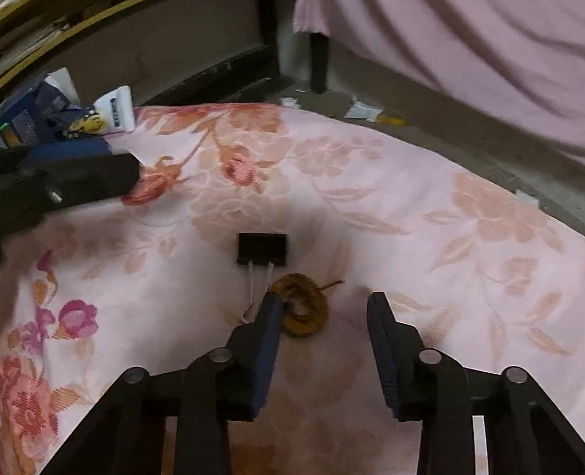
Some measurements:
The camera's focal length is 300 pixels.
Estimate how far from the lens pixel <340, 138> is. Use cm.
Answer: About 17.8 centimetres.
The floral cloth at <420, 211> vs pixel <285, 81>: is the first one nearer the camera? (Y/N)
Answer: Y.
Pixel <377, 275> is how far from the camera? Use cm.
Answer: About 13.2 centimetres.
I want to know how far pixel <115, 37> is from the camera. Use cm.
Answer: About 68.2 centimetres.
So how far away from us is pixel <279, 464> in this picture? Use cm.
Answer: About 8.4 centimetres.
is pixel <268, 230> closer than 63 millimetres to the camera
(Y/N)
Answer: N.
